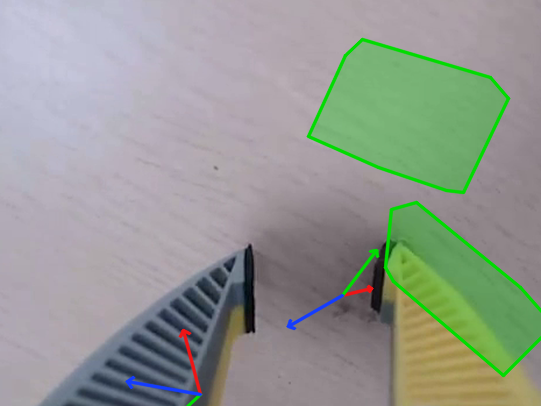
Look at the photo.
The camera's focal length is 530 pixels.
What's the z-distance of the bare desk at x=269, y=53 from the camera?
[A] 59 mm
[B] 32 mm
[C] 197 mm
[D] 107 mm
D
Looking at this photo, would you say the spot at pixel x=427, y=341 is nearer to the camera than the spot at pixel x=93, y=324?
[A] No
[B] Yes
B
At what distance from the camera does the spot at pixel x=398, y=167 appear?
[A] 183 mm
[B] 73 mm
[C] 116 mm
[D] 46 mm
C
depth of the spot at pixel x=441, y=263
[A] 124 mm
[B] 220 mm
A
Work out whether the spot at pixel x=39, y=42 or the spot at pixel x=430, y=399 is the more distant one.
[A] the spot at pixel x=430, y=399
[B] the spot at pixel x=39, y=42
B
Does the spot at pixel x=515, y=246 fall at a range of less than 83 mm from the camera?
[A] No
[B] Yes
A
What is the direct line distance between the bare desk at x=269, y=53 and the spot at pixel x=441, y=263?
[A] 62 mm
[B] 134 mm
A
